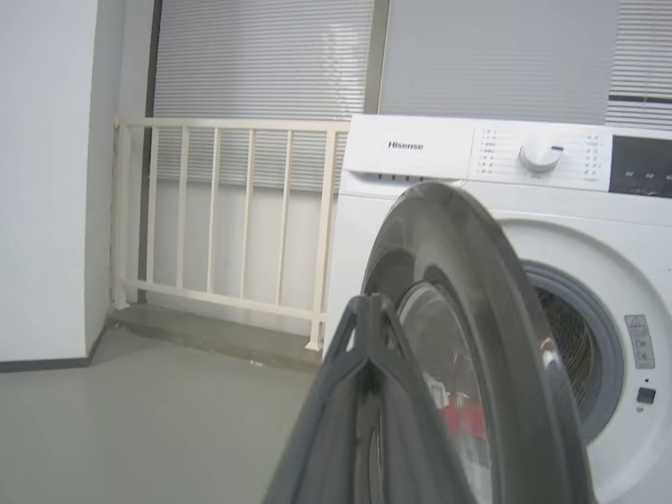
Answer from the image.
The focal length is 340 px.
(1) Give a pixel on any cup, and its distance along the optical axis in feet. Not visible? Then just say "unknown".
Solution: unknown
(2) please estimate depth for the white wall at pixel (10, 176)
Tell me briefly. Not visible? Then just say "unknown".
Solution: I'd estimate 4 feet.
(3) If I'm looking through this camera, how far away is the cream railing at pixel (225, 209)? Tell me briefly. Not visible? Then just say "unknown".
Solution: It's about 5 feet away.
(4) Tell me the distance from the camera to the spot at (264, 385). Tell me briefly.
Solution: About 4 feet.
